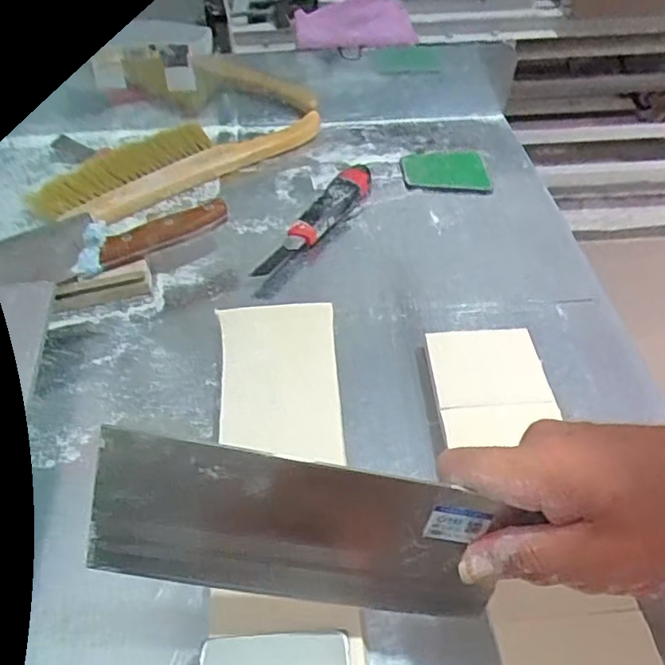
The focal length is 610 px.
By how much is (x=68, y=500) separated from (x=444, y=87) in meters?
0.774

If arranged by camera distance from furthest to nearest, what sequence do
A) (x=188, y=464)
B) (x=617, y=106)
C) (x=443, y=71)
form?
1. (x=617, y=106)
2. (x=443, y=71)
3. (x=188, y=464)

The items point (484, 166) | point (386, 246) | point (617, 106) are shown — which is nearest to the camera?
point (386, 246)

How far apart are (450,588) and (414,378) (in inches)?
8.79

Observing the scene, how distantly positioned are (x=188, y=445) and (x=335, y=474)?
0.220 ft

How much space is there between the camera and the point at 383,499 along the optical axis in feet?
0.947

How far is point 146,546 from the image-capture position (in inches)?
11.68

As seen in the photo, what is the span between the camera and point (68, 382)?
0.508 meters

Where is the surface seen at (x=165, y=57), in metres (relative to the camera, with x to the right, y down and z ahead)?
(-0.190, -0.313, 0.698)

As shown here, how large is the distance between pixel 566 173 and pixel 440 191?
1.497 metres

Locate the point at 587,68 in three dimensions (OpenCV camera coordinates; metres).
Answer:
(0.865, -0.895, 2.081)

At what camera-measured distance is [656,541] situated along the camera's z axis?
0.838ft

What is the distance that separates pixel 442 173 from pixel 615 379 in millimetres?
323

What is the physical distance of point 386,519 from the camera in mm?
296

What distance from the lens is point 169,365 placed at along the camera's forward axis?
20.65 inches

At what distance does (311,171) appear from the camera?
721 millimetres

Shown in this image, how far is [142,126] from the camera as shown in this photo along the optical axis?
0.789 meters

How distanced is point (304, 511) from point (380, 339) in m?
0.276

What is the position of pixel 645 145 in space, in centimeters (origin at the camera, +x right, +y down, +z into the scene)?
(101.0, -60.4, 197.8)

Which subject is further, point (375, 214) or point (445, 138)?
point (445, 138)

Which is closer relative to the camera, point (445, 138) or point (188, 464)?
point (188, 464)

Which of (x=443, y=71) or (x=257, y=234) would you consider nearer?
(x=257, y=234)

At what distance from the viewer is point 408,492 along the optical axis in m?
0.288
